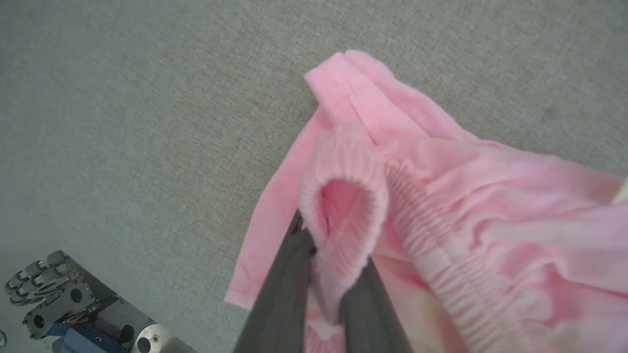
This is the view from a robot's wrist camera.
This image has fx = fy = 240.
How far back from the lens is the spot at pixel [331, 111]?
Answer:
11.2 centimeters, roughly.
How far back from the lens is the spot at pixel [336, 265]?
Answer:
7.1 centimeters, roughly.
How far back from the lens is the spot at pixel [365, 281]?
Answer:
6.5 centimeters, roughly.
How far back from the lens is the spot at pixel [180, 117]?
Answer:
14.0 centimeters, roughly.
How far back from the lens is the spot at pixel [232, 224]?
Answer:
14.1 centimeters, roughly.
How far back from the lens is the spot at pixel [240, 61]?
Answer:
13.5 centimeters, roughly.
